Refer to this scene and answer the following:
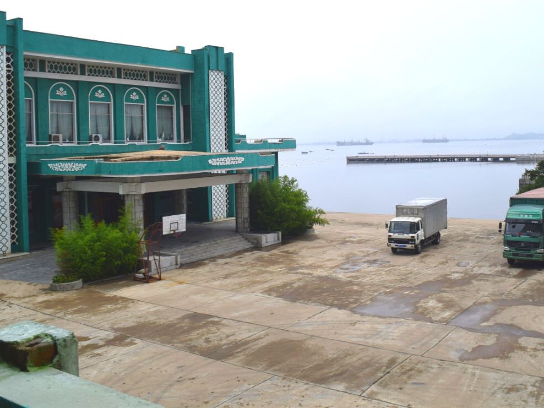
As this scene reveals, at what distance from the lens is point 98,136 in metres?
37.6

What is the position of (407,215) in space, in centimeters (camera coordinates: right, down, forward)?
(779, 64, 3420)

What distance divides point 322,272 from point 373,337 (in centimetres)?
1030

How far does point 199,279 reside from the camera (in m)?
28.0

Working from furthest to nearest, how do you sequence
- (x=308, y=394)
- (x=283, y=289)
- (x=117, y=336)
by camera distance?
(x=283, y=289)
(x=117, y=336)
(x=308, y=394)

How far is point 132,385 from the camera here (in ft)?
49.3

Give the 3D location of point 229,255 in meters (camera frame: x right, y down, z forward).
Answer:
(-2.39, 2.89, 34.04)

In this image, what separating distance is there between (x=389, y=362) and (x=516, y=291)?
1033cm

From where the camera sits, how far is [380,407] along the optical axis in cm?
1321

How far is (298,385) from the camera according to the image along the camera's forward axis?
14.8 m

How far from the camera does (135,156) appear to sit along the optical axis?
1300 inches

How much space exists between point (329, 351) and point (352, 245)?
19.6 meters

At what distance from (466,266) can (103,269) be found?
686 inches

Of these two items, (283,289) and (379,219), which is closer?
(283,289)

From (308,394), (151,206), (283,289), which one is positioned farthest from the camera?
(151,206)

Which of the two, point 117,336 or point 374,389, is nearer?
point 374,389

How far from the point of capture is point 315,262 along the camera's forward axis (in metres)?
31.4

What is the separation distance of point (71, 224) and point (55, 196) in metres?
4.20

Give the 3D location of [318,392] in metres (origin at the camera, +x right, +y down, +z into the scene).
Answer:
(1.11, 4.49, 14.28)

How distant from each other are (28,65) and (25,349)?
3248 centimetres

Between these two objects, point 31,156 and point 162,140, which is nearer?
point 31,156

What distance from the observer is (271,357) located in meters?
16.9

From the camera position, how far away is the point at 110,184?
101ft
